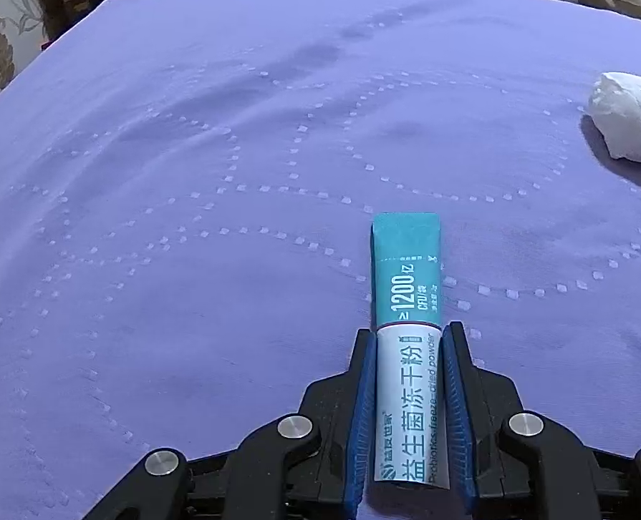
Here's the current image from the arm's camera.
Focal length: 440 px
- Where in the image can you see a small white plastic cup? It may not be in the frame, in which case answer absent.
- absent
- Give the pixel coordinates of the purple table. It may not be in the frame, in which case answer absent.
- 186,182
